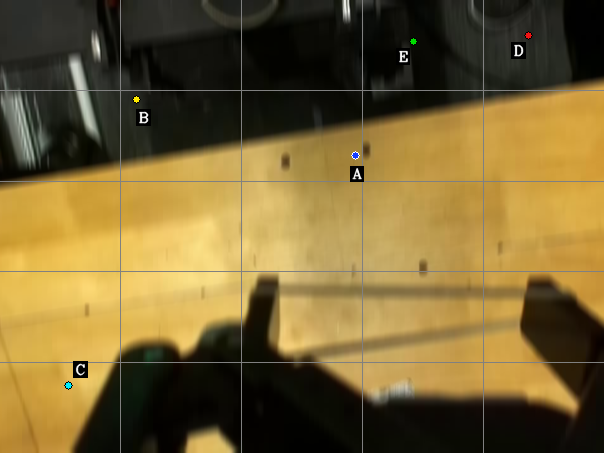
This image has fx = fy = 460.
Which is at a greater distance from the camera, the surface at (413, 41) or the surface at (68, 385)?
The surface at (413, 41).
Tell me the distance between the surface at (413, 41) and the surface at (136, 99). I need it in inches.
29.4 in.
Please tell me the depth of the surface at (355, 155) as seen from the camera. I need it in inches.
17.5 in.
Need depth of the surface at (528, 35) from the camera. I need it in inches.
45.0 in.
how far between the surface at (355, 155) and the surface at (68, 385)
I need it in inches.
15.8 in.
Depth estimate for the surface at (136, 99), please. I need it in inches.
49.8 in.
